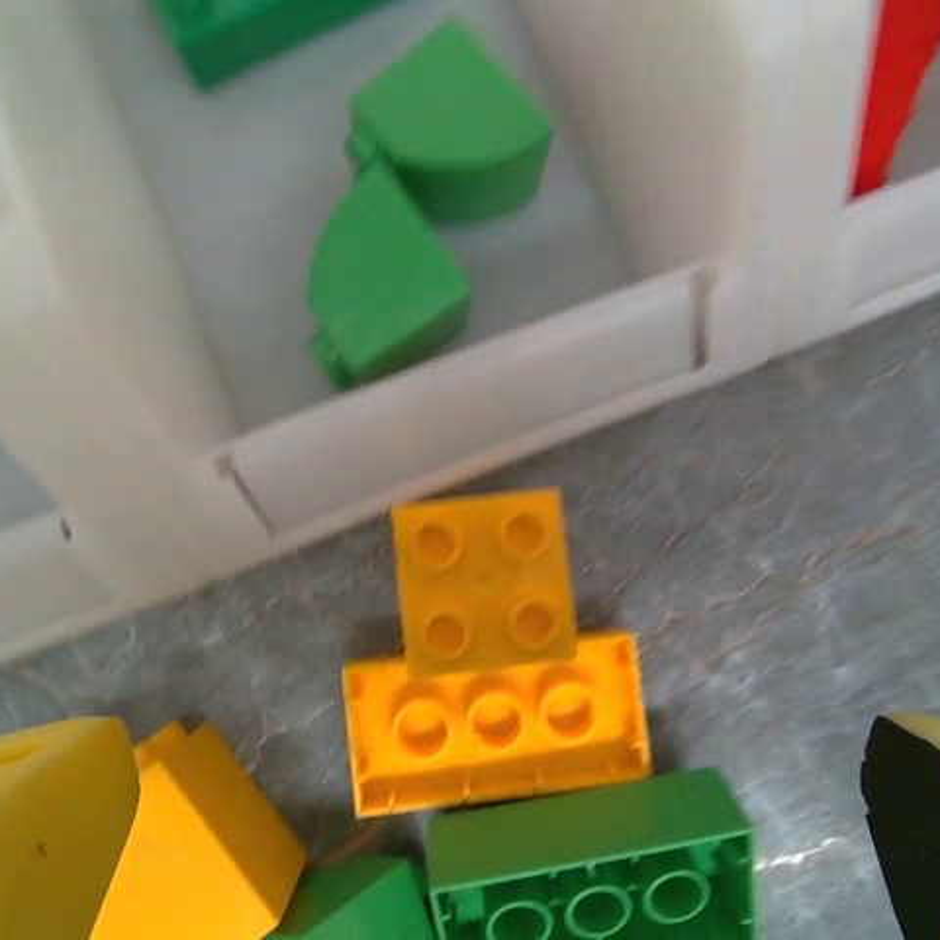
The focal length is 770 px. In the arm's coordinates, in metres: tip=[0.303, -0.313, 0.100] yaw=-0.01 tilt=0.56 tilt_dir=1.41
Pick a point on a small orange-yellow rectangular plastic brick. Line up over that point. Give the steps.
Small orange-yellow rectangular plastic brick: pixel (531, 729)
Spot straight below the gripper: (465, 688)
Error right in the image ~ 0.016 m
Error up in the image ~ -0.014 m
Image right, in the arm's axes = (cos(yaw), sin(yaw)) = (cos(-0.01), sin(-0.01)) = (1.000, -0.010)
Image up, in the arm's axes = (-sin(yaw), cos(yaw)) = (0.010, 1.000)
Move = error right * image right + error up * image up = 0.016 * (1.000, -0.010) + (-0.014) * (0.010, 1.000) = (0.016, -0.014) m
New position = tip + move = (0.303, -0.313) + (0.016, -0.014) = (0.319, -0.327) m
Distance to move = sqrt(0.016**2 + (-0.014)**2) = 0.021 m
Already lined up (within 0.02 m)? 0.021 >= 0.02, so no
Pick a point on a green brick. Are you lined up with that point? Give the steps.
Green brick: pixel (361, 899)
Spot straight below the gripper: (465, 688)
Error right in the image ~ -0.020 m
Error up in the image ~ -0.043 m
Image right, in the arm's axes = (cos(yaw), sin(yaw)) = (cos(-0.01), sin(-0.01)) = (1.000, -0.010)
Image up, in the arm's axes = (-sin(yaw), cos(yaw)) = (0.010, 1.000)
Move = error right * image right + error up * image up = -0.020 * (1.000, -0.010) + (-0.043) * (0.010, 1.000) = (-0.020, -0.043) m
New position = tip + move = (0.303, -0.313) + (-0.020, -0.043) = (0.283, -0.356) m
Distance to move = sqrt((-0.020)**2 + (-0.043)**2) = 0.047 m
Lined up (within 0.02 m)? 0.047 >= 0.02, so no
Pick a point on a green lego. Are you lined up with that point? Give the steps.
Green lego: pixel (645, 860)
Spot straight below the gripper: (465, 688)
Error right in the image ~ 0.037 m
Error up in the image ~ -0.038 m
Image right, in the arm's axes = (cos(yaw), sin(yaw)) = (cos(-0.01), sin(-0.01)) = (1.000, -0.010)
Image up, in the arm's axes = (-sin(yaw), cos(yaw)) = (0.010, 1.000)
Move = error right * image right + error up * image up = 0.037 * (1.000, -0.010) + (-0.038) * (0.010, 1.000) = (0.037, -0.038) m
New position = tip + move = (0.303, -0.313) + (0.037, -0.038) = (0.340, -0.351) m
Distance to move = sqrt(0.037**2 + (-0.038)**2) = 0.053 m
Lined up (within 0.02 m)? 0.053 >= 0.02, so no
